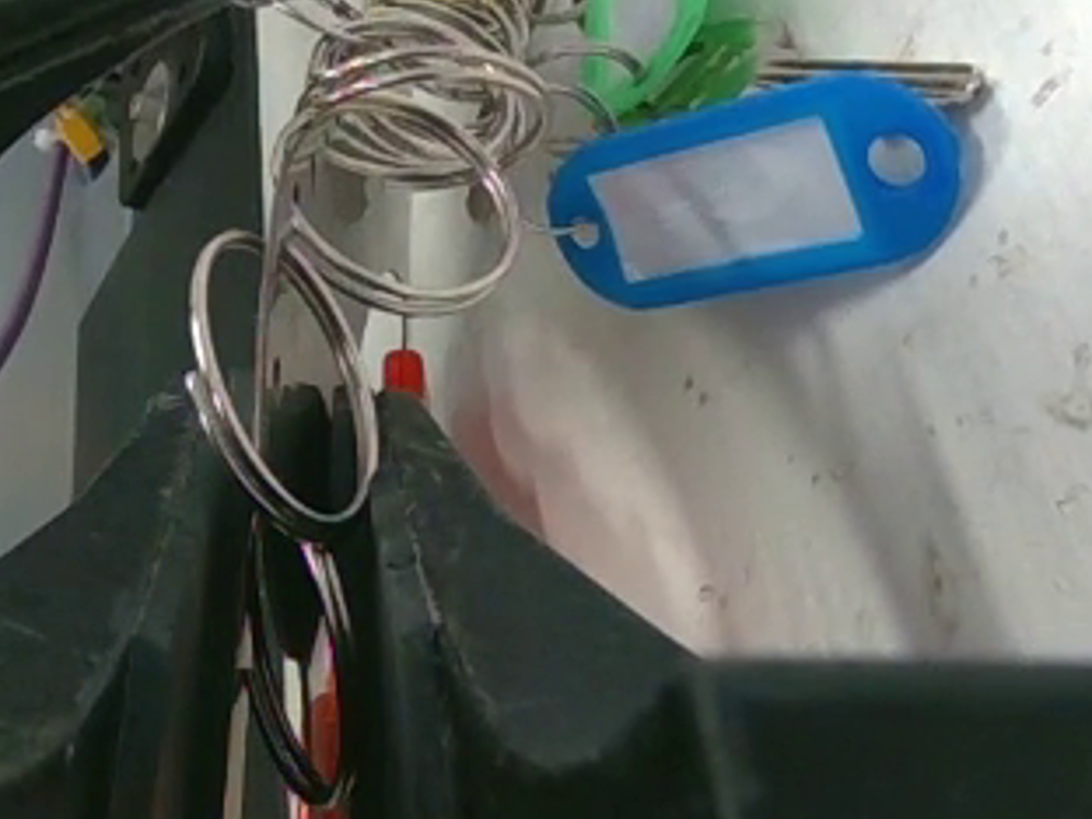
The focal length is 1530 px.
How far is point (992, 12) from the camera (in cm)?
16.3
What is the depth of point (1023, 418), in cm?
14.7
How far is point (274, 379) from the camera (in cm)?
12.8
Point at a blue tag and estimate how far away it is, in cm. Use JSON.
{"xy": [796, 187], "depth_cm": 16.6}
